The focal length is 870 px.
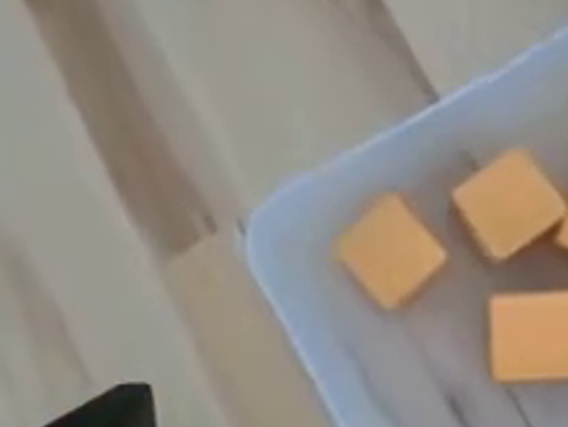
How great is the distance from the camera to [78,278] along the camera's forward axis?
1.173ft

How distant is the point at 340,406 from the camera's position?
276 millimetres

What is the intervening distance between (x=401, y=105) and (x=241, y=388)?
12.8 centimetres

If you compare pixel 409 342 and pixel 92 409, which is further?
pixel 409 342

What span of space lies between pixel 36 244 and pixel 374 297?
0.142m

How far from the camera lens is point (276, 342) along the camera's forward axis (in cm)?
33.9

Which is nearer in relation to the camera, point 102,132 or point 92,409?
point 92,409

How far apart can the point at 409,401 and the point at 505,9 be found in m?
0.158

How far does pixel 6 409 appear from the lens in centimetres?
35.5

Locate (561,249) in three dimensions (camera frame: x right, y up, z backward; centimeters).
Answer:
(10.5, -1.4, -32.2)

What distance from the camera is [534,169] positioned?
30.4 centimetres

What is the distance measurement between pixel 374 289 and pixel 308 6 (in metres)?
0.124

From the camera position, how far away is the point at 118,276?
0.355m

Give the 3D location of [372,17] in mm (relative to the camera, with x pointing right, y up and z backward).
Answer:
(36, 78, -352)

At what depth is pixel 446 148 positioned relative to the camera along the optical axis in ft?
1.041

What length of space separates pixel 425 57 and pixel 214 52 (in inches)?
3.38

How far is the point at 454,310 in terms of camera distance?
12.92 inches

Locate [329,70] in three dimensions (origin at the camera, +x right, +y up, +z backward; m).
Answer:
(0.019, 0.057, -0.352)

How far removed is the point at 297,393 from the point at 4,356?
0.404ft

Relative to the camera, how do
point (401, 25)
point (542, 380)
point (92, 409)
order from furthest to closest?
point (401, 25), point (542, 380), point (92, 409)

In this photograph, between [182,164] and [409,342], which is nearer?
[409,342]

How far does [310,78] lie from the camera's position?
353mm

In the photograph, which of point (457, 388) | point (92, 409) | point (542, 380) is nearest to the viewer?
point (92, 409)
